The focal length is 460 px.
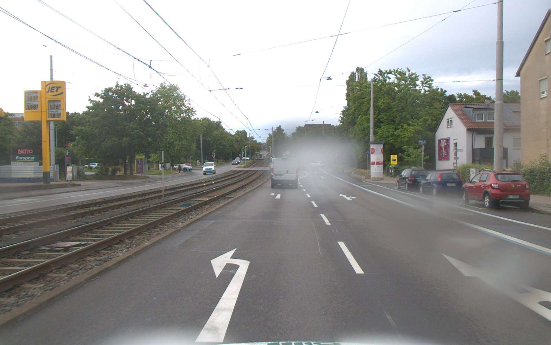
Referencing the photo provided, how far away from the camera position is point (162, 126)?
6316cm

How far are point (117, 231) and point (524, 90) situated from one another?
3257cm

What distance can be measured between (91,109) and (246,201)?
154 ft

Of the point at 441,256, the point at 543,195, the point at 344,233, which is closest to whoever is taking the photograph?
the point at 441,256

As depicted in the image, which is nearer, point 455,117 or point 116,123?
point 455,117

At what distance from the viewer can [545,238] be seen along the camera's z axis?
433 inches

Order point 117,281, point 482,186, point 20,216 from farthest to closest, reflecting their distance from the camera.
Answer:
1. point 482,186
2. point 20,216
3. point 117,281

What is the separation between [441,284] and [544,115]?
3034cm

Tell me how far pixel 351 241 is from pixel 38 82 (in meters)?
34.5

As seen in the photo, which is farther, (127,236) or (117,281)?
(127,236)

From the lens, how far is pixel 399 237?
35.5ft

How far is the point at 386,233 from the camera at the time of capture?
11.5 metres

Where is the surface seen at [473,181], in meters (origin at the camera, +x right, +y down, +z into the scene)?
(9.22, 0.54, 22.04)

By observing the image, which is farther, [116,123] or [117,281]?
[116,123]

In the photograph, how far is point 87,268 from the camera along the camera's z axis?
23.4ft

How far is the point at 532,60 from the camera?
33280 millimetres

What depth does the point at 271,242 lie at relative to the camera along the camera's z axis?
10069mm

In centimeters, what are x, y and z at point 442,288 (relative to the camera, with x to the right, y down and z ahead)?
(216, 151, 617)

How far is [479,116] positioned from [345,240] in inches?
1924

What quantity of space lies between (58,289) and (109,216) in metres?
10.3

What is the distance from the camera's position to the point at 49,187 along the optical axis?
36.7 m

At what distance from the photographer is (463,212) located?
17.5 meters

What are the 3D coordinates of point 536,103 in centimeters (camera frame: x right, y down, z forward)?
(1815, -444, 3280)
